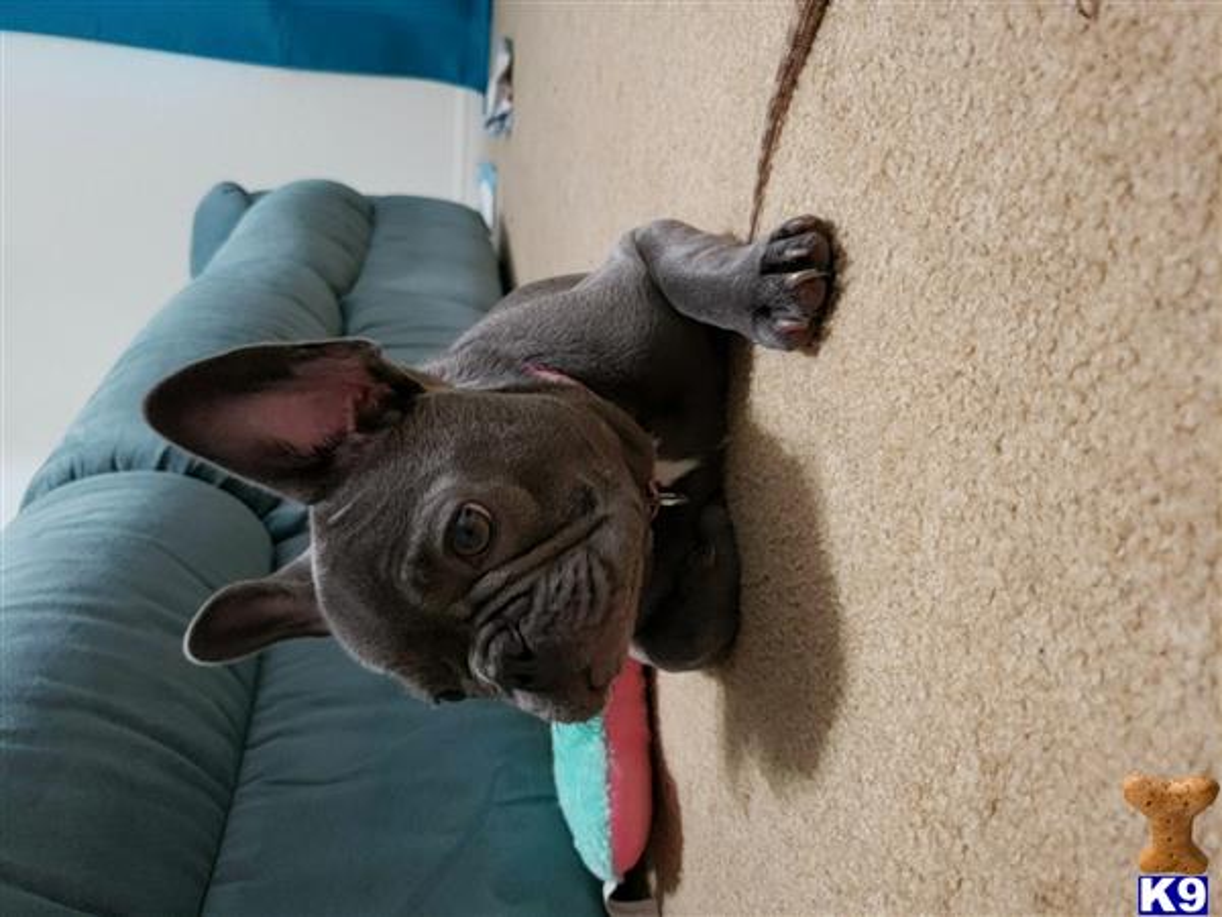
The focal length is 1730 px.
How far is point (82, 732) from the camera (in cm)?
97.4
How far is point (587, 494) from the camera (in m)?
0.756
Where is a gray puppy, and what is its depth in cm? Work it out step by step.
Location: (512, 473)
Opposite edges: (188, 632), (823, 314)
Apparent size = sqrt((823 - 188)**2 + (632 - 314)**2) = 710 px
Real size ~ 31.6 cm
Distance from the camera = focal length * real size / apparent size = 1730 * 31.6 / 710 = 77.0 cm
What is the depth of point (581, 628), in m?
0.743
